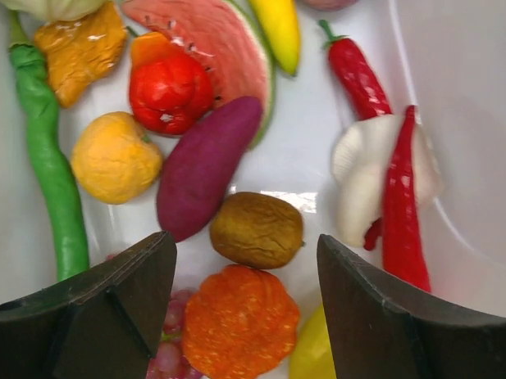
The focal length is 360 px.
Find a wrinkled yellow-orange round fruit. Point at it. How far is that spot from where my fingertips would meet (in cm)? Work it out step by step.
Where the fingertips would meet: at (244, 240), depth ≈ 14.9 cm
Wrinkled yellow-orange round fruit: at (116, 160), depth ≈ 22.6 cm
Ahead = object depth − fingertip depth = 22.6 − 14.9 = 7.7 cm
Right of the fingertips ≈ -8.4 cm
Down from the fingertips ≈ -4.2 cm
Total distance = √(ahead² + right² + down²) = √(7.7² + (-8.4)² + (-4.2)²) = 12.1 cm
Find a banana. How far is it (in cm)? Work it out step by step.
Position in the image: (278, 20)
Edges: (267, 39), (299, 25)
Size in pixels = √((299 − 267)² + (39 − 25)²) = 35 px
Physical size ≈ 2.5 cm
Depth = focal length × physical size ÷ size in pixels = 360 × 2.5 ÷ 35 = 25.7 cm
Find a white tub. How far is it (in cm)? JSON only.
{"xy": [490, 60], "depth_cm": 17.7}
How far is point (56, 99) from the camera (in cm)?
24.9
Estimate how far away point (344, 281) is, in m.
0.098
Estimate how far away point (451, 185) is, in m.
0.228
